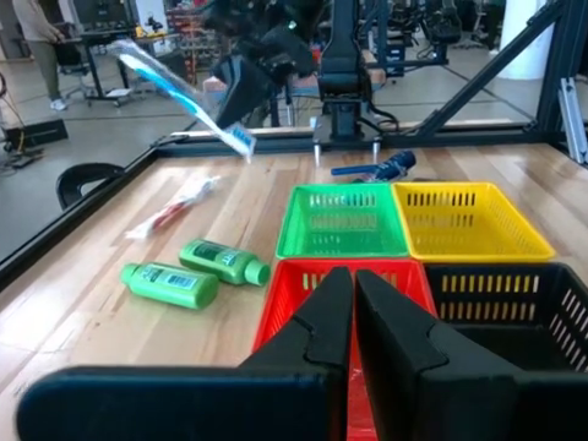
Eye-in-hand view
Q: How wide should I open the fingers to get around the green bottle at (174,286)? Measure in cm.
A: 3.3 cm
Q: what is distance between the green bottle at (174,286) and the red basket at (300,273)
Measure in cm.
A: 12.4 cm
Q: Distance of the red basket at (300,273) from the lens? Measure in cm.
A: 32.0 cm
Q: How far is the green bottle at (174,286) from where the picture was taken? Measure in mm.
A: 360 mm
